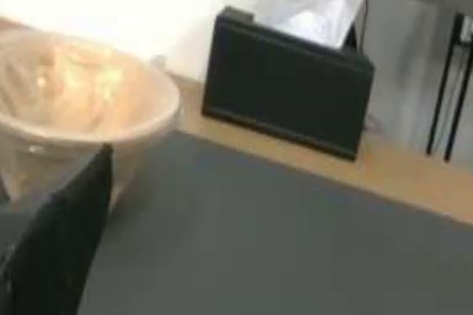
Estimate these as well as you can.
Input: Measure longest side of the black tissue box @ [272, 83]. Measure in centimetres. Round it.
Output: 19 centimetres
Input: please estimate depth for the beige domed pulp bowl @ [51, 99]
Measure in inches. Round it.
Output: 19 inches
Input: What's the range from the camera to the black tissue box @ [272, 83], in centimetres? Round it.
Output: 71 centimetres
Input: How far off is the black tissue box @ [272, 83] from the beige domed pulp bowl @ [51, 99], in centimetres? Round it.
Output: 28 centimetres
